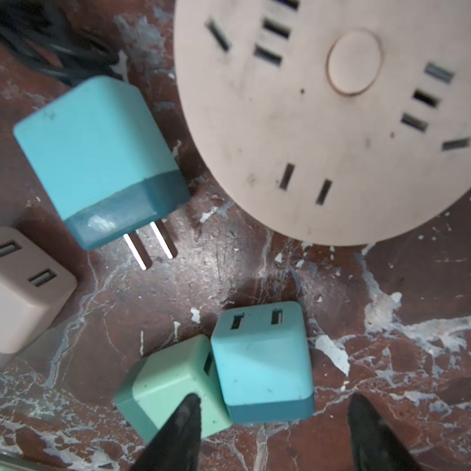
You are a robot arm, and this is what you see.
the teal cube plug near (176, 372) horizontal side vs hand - left
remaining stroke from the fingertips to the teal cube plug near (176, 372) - 0.026 metres
